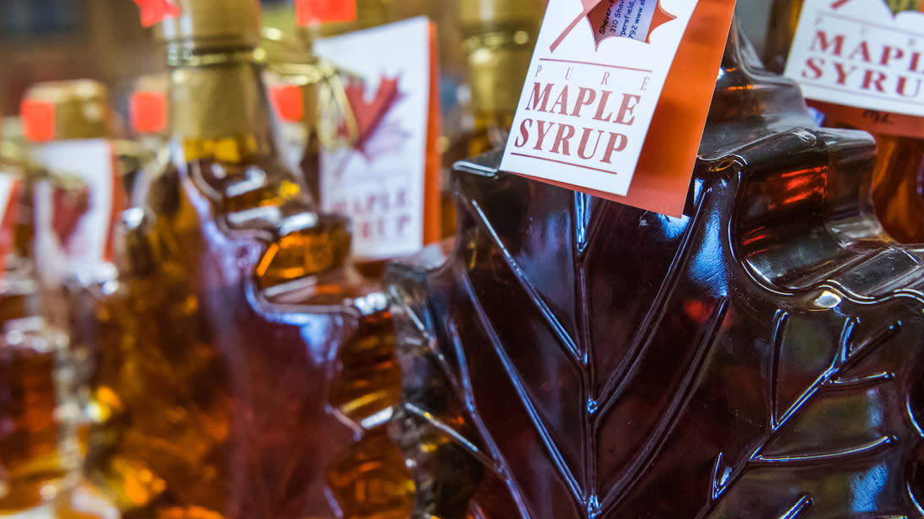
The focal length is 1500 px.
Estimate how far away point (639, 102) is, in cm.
32.7
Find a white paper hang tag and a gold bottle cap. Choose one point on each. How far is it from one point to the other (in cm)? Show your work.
White paper hang tag: at (385, 139), depth ~ 44.8 cm
Gold bottle cap: at (211, 7), depth ~ 41.4 cm
Gap across the image ~ 5.7 cm
Depth gap = 44.8 - 41.4 = 3.4 cm
Straight-line distance = sqrt(gap across the image**2 + depth gap**2) = sqrt(5.7**2 + 3.4**2) = 6.6 cm
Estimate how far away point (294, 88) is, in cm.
47.4
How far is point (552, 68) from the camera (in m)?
0.346
